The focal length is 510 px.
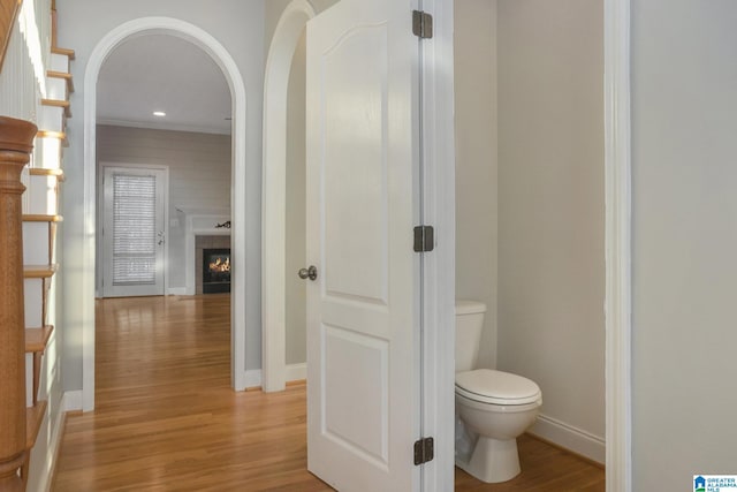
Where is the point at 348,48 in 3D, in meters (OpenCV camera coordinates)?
(-0.09, -0.86, 2.25)

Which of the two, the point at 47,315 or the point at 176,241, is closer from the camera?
the point at 47,315

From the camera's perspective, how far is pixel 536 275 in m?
2.88

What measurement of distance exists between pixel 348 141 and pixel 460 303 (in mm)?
1063

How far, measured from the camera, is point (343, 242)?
7.46 feet

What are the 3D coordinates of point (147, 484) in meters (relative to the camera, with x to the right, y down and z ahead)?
(-1.00, 1.08, 2.33)

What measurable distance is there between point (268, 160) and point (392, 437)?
92.2 inches

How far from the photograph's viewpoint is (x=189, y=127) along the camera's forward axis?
8.95 metres

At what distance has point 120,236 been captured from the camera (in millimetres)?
8828

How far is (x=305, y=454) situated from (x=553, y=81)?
2376 millimetres

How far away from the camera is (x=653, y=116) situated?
131 cm

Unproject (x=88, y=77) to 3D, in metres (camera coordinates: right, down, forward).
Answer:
(-1.82, -1.09, 3.35)

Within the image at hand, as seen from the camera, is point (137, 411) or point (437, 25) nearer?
point (437, 25)

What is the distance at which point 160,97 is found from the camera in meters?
7.03

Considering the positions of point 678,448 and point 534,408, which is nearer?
point 678,448

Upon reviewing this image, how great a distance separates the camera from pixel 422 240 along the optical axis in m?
1.96

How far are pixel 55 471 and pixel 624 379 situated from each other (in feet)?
8.17

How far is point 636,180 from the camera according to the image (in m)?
1.35

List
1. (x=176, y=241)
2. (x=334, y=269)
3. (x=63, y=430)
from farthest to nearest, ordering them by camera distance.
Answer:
(x=176, y=241)
(x=63, y=430)
(x=334, y=269)

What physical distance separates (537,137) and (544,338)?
111cm

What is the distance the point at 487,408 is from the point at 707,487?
1108 millimetres

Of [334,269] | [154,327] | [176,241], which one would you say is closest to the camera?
[334,269]

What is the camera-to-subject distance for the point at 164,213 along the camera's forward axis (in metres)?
9.12
